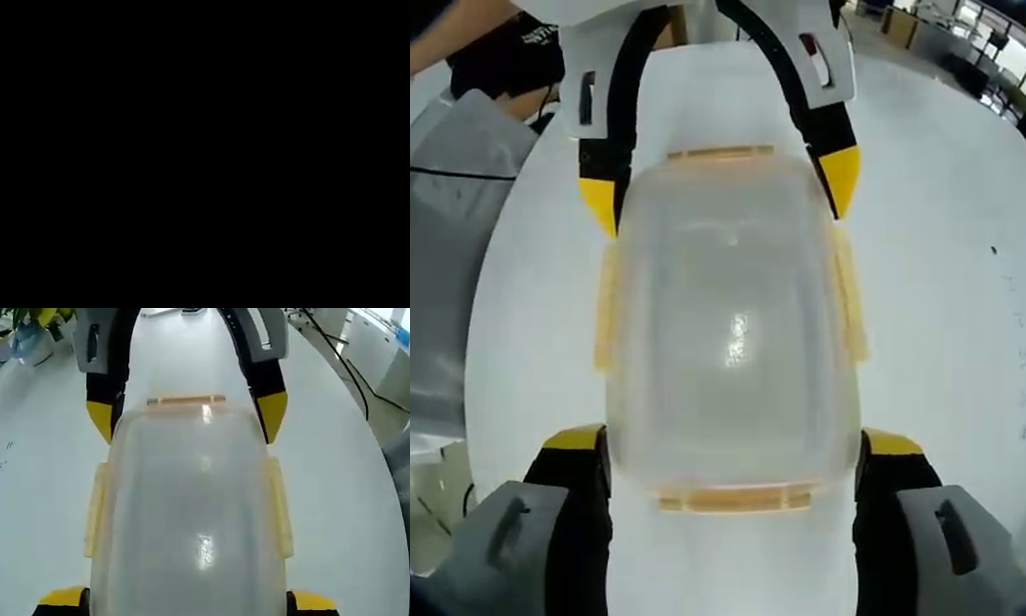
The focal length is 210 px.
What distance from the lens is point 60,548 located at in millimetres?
157

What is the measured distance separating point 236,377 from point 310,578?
276 mm

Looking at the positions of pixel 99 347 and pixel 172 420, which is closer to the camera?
pixel 99 347

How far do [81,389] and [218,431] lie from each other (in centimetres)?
26.6

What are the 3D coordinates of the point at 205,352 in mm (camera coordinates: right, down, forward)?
(4, -199, 338)

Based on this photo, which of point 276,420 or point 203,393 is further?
point 203,393

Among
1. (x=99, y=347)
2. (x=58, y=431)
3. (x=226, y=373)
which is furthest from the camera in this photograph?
(x=226, y=373)

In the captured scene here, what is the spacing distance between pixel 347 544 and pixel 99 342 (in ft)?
0.867

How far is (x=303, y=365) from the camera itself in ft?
1.098

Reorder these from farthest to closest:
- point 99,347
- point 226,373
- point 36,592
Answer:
point 226,373, point 36,592, point 99,347

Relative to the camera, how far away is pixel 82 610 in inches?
2.46

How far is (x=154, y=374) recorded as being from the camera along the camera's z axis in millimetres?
300

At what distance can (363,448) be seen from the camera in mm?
232

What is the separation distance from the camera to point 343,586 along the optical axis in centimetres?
14.0

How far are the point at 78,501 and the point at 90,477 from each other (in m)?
0.030

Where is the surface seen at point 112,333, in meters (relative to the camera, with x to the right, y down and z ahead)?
(-0.051, -0.079, 0.096)

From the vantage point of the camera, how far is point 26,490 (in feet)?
0.630

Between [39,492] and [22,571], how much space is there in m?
0.099

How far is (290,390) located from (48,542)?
37.0cm

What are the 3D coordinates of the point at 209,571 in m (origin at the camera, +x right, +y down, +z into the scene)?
(0.004, 0.073, 0.125)

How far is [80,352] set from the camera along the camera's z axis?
9.7 cm

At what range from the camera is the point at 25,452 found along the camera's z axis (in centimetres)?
22.7

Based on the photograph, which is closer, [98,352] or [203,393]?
[98,352]
